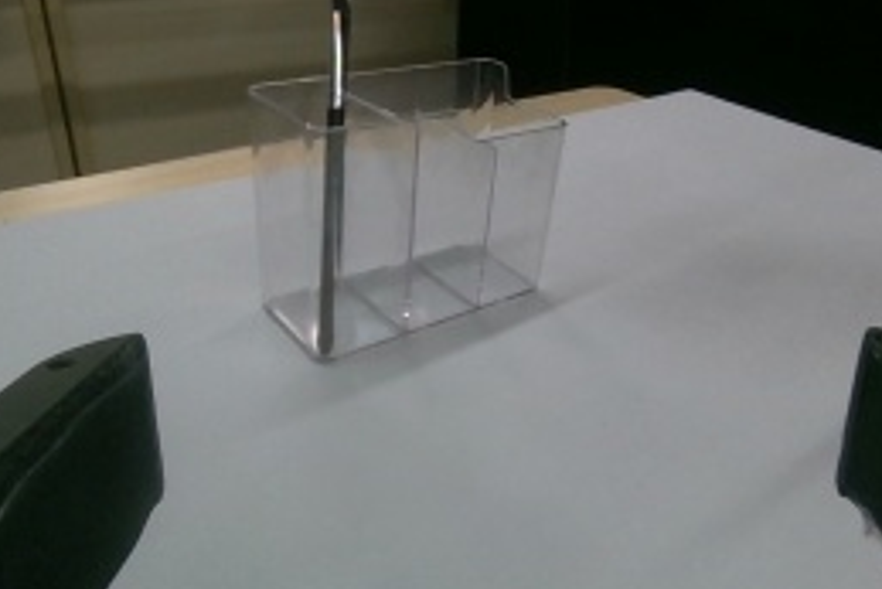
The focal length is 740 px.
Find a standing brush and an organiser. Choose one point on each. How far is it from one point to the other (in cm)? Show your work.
Standing brush: at (332, 161), depth ≈ 26.0 cm
Organiser: at (413, 209), depth ≈ 28.5 cm
Difference across the image ≈ 3.1 cm
Depth difference = 28.5 − 26.0 = 2.5 cm
Total distance = √(difference across the image² + depth difference²) = √(3.1² + 2.5²) = 4.0 cm
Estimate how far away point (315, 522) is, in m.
0.237
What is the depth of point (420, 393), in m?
0.296
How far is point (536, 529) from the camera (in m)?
0.240
